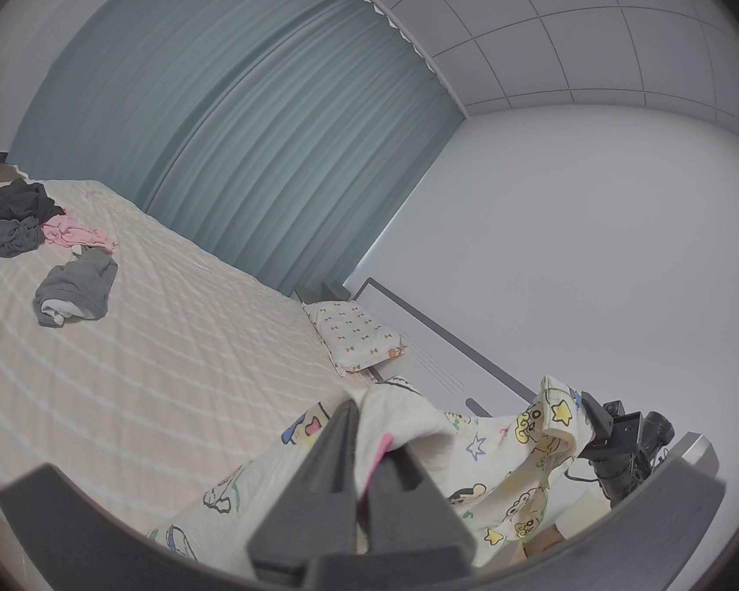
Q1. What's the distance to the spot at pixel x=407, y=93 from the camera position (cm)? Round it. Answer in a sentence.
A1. The estimated depth of the spot at pixel x=407, y=93 from the camera is 157 cm.

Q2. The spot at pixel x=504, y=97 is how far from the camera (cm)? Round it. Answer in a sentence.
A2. From where the picture was taken, the spot at pixel x=504, y=97 is about 143 cm away.

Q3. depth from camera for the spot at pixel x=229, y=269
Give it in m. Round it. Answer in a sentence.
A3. The range from the camera to the spot at pixel x=229, y=269 is 1.20 m.

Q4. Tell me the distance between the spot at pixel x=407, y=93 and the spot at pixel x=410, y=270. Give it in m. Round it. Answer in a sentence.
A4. The straight-line distance between the spot at pixel x=407, y=93 and the spot at pixel x=410, y=270 is 1.63 m.

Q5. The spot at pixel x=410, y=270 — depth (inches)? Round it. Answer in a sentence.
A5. From the lens, the spot at pixel x=410, y=270 is about 60 in away.

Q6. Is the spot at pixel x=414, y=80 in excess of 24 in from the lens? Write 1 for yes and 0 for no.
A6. 1

